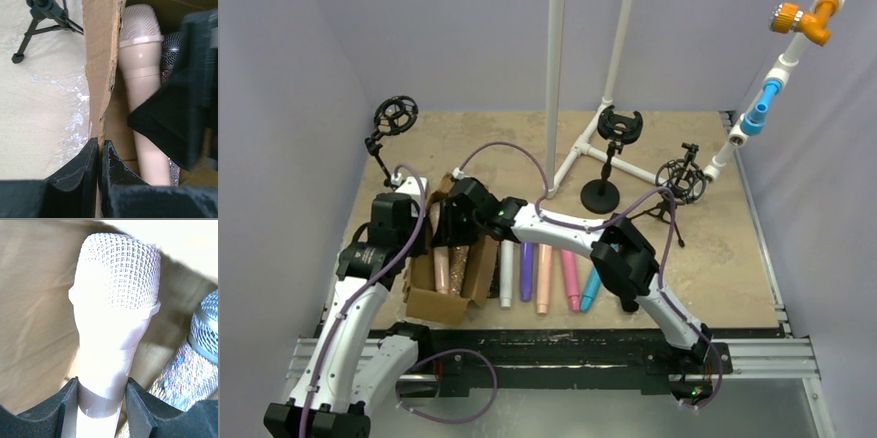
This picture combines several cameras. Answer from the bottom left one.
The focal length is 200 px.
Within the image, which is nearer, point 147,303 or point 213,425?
point 213,425

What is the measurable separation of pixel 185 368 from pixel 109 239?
0.327 feet

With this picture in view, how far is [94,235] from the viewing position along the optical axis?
0.300 feet

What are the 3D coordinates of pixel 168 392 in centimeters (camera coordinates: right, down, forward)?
(4.4, 4.7, 14.5)

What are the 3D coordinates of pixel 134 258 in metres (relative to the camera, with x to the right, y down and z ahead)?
(0.011, -0.032, 0.089)

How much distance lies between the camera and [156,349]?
0.17 metres

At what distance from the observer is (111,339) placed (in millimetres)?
100

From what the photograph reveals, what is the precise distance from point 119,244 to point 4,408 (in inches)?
3.09

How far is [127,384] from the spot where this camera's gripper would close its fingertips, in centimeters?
3.2

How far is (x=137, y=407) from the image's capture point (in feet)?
0.27

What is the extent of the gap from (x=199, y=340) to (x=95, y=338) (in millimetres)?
71

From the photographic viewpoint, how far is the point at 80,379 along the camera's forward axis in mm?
121

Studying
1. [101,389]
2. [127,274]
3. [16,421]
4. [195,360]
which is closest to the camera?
[16,421]

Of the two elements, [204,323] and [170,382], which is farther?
[170,382]

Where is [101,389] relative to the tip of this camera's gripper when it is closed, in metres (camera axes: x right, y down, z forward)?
(0.000, -0.003, -0.032)

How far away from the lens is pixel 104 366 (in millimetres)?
108

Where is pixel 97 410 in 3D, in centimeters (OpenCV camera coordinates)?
(-0.7, 4.9, 11.8)

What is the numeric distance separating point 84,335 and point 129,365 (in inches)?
1.33

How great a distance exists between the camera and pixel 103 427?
0.12 meters

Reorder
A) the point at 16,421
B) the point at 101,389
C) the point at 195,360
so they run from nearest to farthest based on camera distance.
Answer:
the point at 16,421 → the point at 101,389 → the point at 195,360

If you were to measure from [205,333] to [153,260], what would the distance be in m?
0.06

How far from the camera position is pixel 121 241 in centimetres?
8.8

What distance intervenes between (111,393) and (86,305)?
5.5cm

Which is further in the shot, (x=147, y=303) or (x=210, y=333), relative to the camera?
(x=210, y=333)

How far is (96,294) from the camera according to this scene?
0.09 meters
